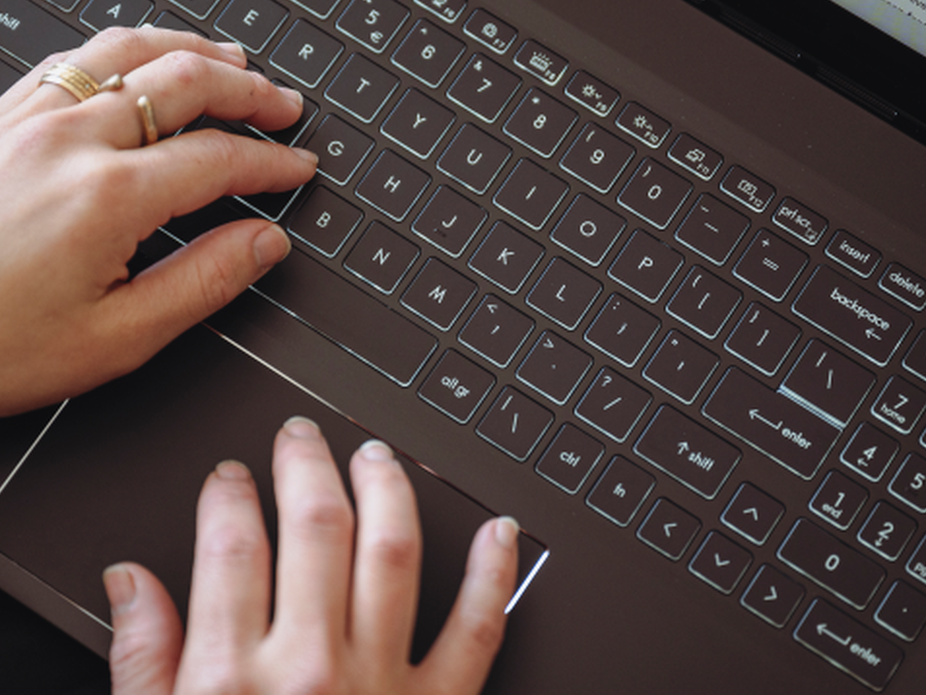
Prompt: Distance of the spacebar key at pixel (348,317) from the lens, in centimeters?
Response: 31.8 cm

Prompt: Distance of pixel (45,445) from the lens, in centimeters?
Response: 30.7 cm

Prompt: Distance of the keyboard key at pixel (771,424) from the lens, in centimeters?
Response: 31.5 cm

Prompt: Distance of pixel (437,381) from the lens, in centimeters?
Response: 31.5 cm

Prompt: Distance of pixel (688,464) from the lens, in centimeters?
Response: 31.2 cm

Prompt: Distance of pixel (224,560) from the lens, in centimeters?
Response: 28.7 cm

